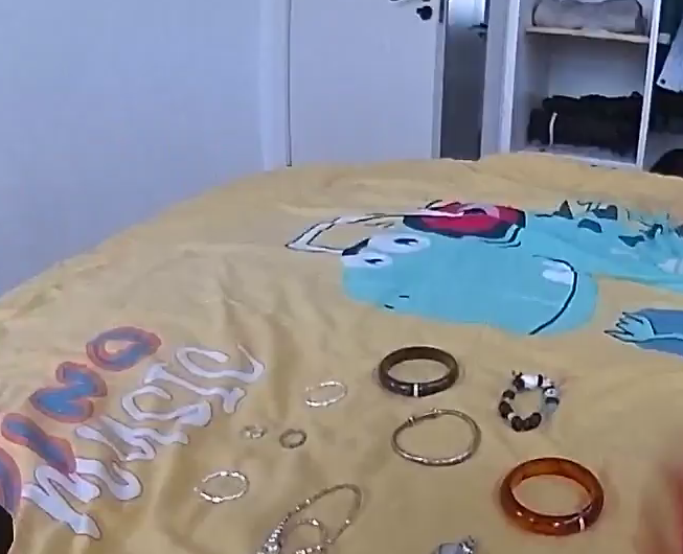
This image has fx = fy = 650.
**Question:** Need depth of the spot at pixel 433,359 from the camera.
A. 0.318 metres
B. 0.521 metres
**Answer:** B

**Question:** Say which is more distant from the camera: the spot at pixel 571,383 or the spot at pixel 135,328.
A. the spot at pixel 135,328
B. the spot at pixel 571,383
**Answer:** A

**Question:** I'm trying to tell which is farther from the camera, the spot at pixel 643,306 or the spot at pixel 269,151.
A. the spot at pixel 269,151
B. the spot at pixel 643,306
**Answer:** A

**Question:** distance camera the spot at pixel 315,70
A. 2.403 metres
B. 4.286 metres
**Answer:** A

